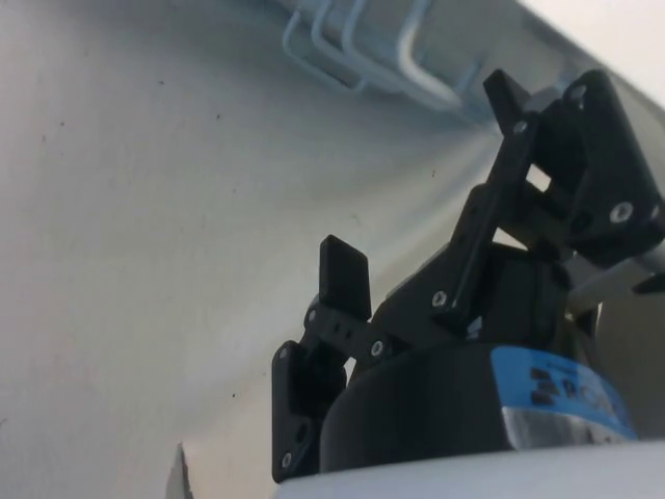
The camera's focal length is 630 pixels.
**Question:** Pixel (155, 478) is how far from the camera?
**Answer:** around 59.1 centimeters

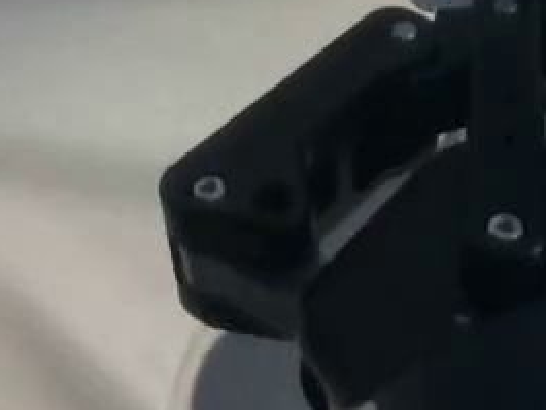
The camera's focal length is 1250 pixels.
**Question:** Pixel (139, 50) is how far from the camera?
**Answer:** around 54.2 centimeters

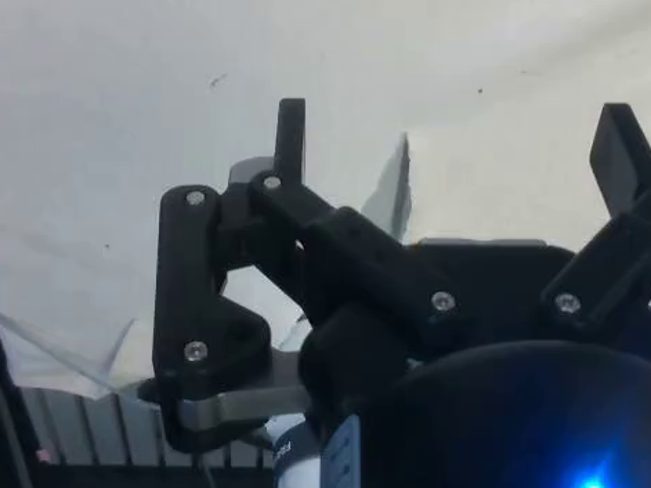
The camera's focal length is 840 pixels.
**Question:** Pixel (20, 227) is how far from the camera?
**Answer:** around 74.1 centimeters

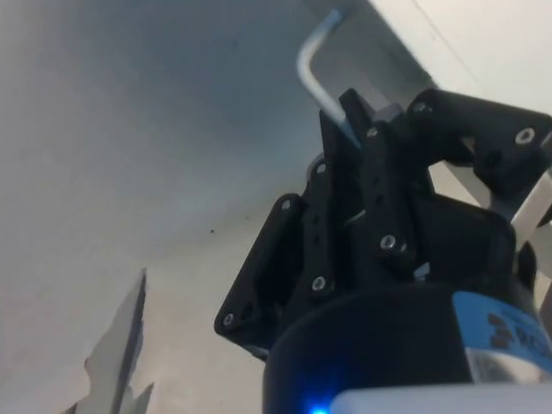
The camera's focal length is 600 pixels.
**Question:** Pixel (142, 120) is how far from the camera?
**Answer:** around 49.8 centimeters

